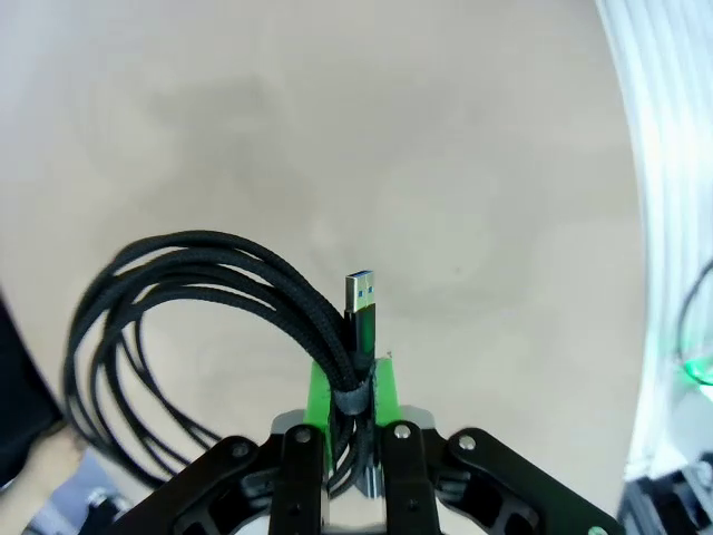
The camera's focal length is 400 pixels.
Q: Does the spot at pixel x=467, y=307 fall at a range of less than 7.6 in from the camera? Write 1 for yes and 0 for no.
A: 0
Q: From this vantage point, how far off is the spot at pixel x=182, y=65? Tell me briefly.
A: The depth of the spot at pixel x=182, y=65 is 9.0 in.
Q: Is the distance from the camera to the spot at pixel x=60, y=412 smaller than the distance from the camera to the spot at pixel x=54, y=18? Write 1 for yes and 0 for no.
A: 0
